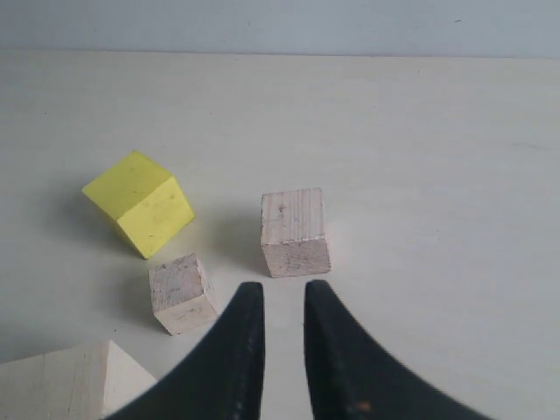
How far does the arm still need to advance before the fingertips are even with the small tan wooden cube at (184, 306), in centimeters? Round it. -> 17 cm.
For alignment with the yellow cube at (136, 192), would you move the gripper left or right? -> Left.
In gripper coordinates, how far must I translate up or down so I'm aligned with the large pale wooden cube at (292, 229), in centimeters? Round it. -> Down by 6 cm.
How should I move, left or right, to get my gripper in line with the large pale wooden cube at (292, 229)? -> Right.
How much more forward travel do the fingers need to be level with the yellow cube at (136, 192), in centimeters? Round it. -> 25 cm.
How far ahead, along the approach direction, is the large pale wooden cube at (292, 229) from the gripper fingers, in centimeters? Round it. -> 19 cm.
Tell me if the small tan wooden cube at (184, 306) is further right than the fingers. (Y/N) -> N.
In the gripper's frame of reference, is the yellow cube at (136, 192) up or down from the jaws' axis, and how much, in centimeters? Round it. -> Down by 5 cm.
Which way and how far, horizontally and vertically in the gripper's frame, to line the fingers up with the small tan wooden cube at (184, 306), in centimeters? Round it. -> Left by 7 cm, down by 12 cm.
